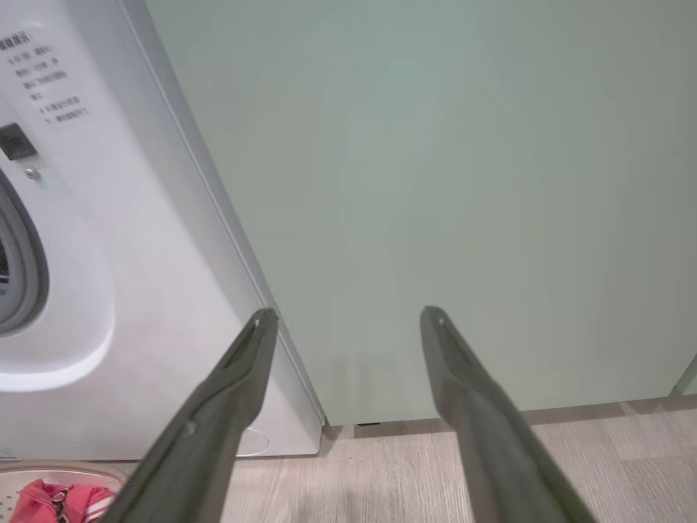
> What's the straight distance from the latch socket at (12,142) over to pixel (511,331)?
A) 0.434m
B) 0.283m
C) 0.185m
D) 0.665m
A
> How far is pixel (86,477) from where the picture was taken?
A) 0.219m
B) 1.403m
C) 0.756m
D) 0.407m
D
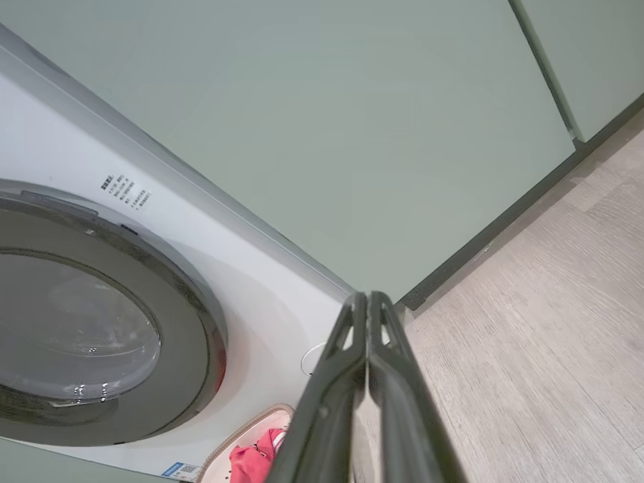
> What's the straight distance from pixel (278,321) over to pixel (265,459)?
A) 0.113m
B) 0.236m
B
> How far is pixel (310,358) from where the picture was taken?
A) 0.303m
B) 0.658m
B
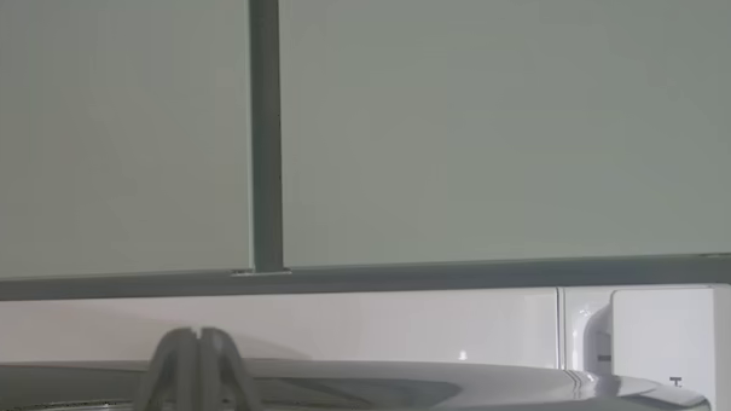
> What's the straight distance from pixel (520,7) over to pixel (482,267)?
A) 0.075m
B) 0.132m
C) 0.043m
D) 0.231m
D
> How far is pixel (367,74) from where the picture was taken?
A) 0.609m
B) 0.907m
A
